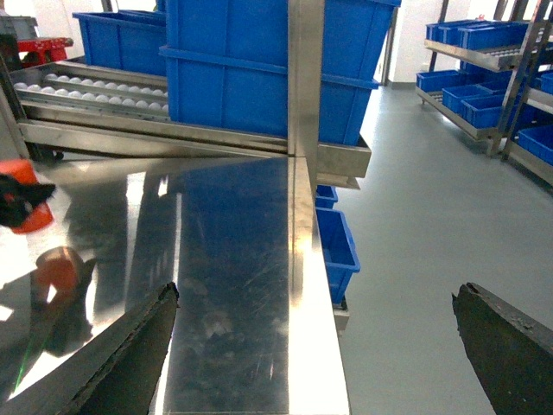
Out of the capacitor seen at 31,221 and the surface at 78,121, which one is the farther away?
The surface at 78,121
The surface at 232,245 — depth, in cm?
About 46.9 cm
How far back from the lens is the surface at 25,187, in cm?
About 40.0 cm
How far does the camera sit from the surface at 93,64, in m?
About 1.171 m
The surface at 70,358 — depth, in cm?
About 7.3 cm
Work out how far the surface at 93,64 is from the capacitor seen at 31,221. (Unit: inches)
About 38.6 in
